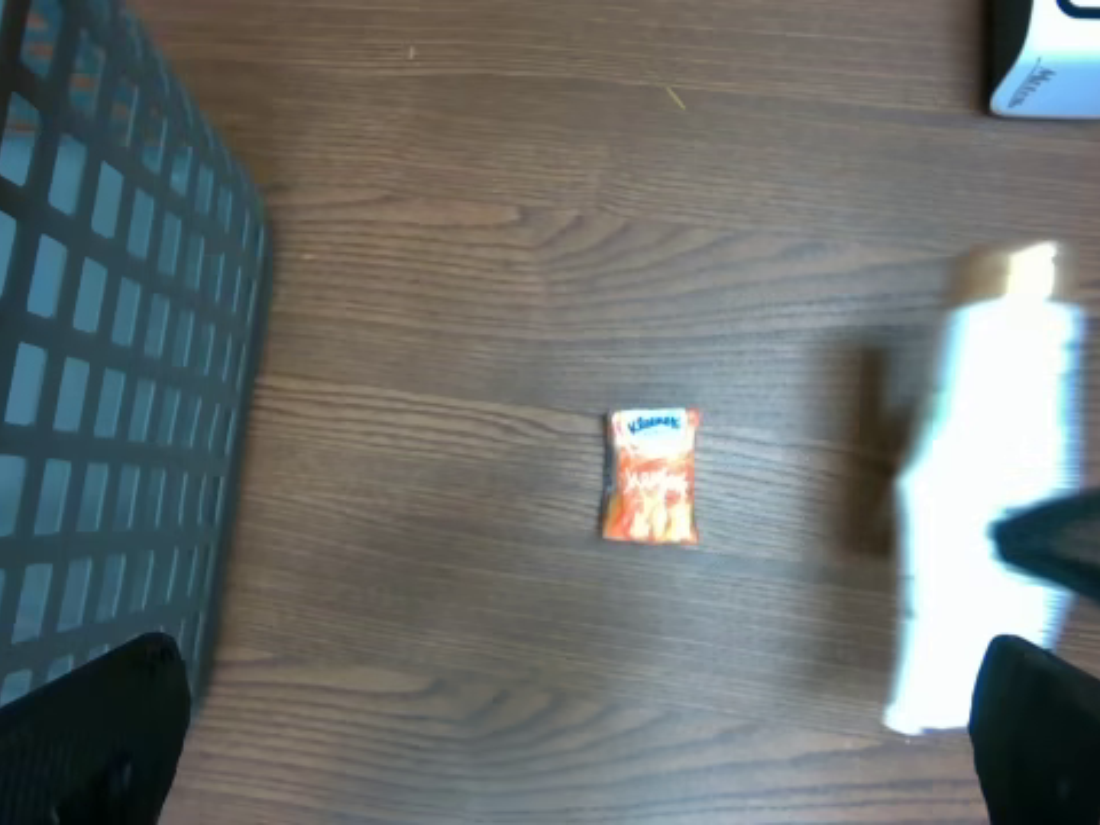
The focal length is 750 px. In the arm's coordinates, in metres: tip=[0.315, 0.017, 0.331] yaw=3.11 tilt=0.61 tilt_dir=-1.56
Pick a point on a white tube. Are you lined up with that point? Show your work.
White tube: at (995, 448)
Spot straight below the gripper: (580, 561)
Error right in the picture ≈ 0.176 m
Error up in the picture ≈ 0.054 m
Picture right, in the arm's axes = (cos(yaw), sin(yaw)) = (cos(3.11), sin(3.11)) = (-1.000, 0.032)
Picture up, in the arm's axes = (-sin(yaw), cos(yaw)) = (-0.032, -1.000)
Move = error right × picture right + error up × picture up = 0.176 × (-1.000, 0.032) + 0.054 × (-0.032, -1.000) = (-0.178, -0.048) m
Goal = tip + move = (0.315, 0.017) + (-0.178, -0.048) = (0.137, -0.031) m
Distance to move = √((-0.178)² + (-0.048)²) = 0.184 m
Lined up (within 0.02 m)? 0.184 ≥ 0.02, so no
